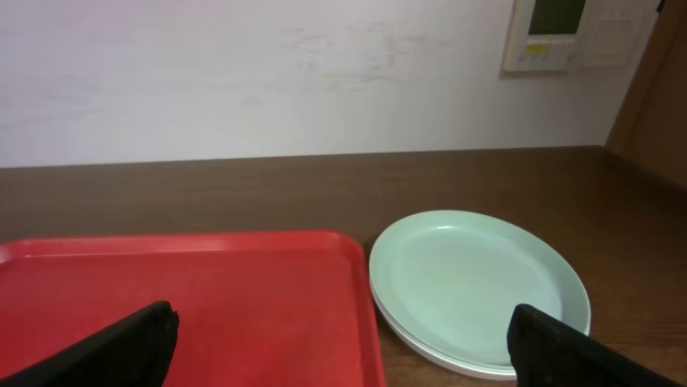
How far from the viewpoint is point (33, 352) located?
0.913 ft

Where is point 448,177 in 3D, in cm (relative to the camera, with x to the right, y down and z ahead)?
(16.9, -2.2, 54.5)

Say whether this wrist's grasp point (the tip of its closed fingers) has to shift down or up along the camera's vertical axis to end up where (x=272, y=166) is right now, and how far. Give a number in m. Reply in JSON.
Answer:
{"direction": "up", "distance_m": 0.079}

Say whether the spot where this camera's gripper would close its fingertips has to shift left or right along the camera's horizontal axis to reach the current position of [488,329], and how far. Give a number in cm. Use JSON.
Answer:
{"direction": "right", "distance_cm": 12.4}

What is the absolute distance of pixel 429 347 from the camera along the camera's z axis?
25.6 centimetres

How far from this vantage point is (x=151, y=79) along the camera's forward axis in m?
0.545

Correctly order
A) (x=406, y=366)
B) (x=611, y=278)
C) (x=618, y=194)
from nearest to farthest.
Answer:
(x=406, y=366), (x=611, y=278), (x=618, y=194)

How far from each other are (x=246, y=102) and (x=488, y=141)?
437 mm

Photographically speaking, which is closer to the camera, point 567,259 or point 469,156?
point 567,259

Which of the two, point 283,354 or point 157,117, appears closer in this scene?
point 283,354

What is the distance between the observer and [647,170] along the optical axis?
0.568m

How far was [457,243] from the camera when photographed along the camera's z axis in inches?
15.06

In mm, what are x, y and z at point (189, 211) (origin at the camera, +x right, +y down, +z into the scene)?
(-202, 26, 466)

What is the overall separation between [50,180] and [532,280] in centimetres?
69.0

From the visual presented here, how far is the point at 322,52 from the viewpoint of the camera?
54.2cm

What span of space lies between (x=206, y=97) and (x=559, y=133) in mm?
630

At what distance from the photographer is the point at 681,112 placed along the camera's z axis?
0.532 meters

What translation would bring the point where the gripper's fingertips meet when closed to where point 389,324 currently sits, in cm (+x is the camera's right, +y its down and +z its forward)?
(3.9, 7.1, 18.5)

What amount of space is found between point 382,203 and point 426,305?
0.189m

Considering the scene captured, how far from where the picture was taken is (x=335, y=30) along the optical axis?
0.528 metres

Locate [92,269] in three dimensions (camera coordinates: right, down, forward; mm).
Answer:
(-261, 81, 364)

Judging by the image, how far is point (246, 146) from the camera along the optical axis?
0.613 m

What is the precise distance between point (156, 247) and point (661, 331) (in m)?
0.495

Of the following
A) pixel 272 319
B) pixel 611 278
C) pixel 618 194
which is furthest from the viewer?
pixel 618 194

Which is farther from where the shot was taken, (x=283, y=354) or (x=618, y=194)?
(x=618, y=194)

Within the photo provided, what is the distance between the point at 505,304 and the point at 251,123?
464 mm

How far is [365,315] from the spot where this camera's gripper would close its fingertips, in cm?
21.4
